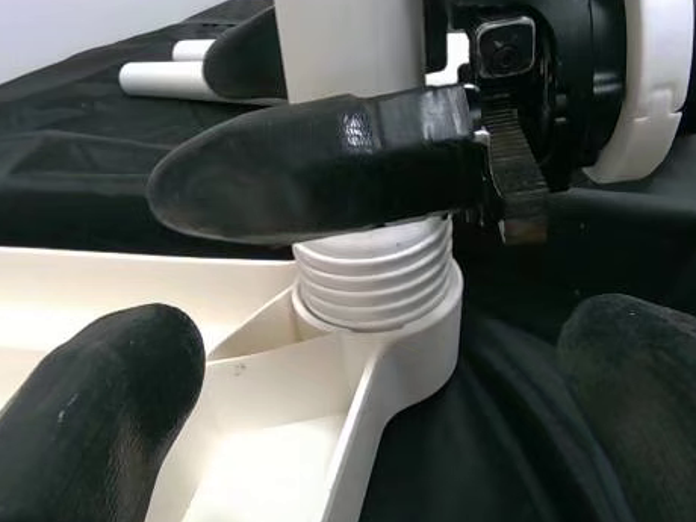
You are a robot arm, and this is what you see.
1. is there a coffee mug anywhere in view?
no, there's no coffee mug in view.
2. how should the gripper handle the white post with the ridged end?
grip it firmly and keep it upright
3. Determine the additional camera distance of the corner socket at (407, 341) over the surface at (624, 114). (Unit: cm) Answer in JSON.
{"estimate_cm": 5.7}
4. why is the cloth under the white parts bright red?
the cloth is actually black, not red.
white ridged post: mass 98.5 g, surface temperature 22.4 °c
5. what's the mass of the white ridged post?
98.5 g
